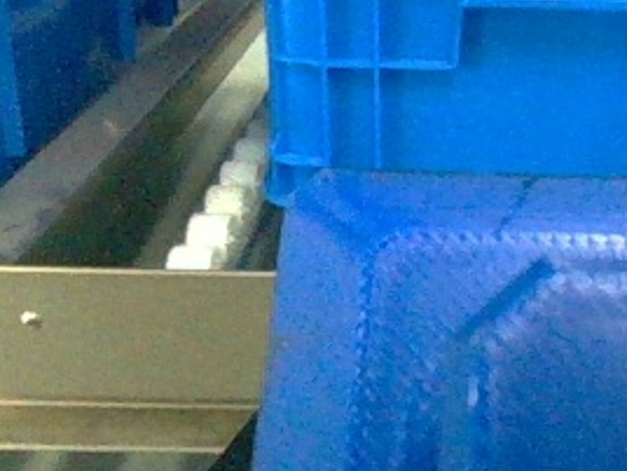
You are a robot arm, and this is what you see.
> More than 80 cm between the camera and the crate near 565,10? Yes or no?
No
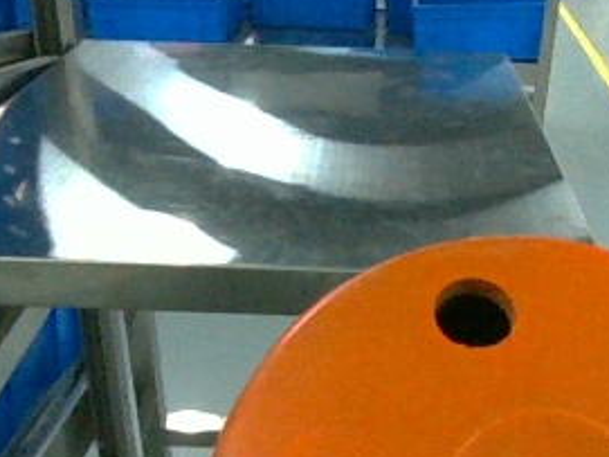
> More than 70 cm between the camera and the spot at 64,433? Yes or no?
Yes
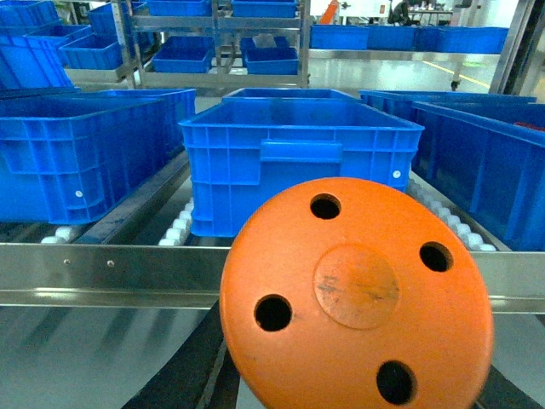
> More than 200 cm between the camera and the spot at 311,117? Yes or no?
No
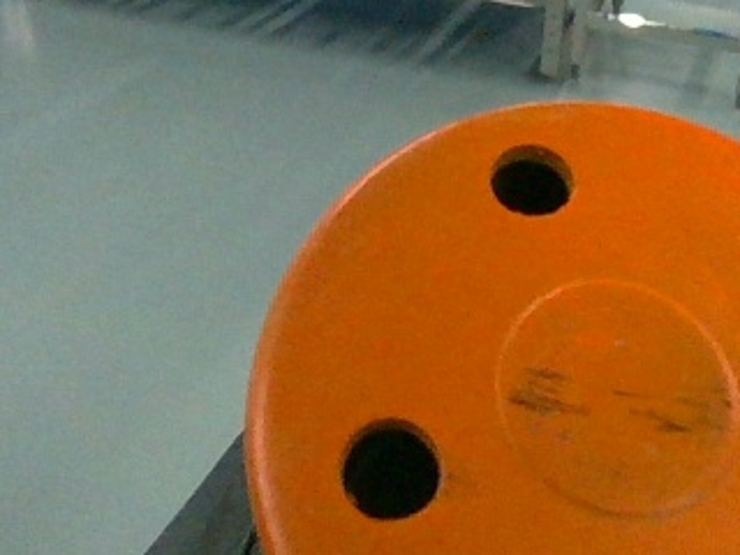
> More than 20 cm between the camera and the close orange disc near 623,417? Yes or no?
No
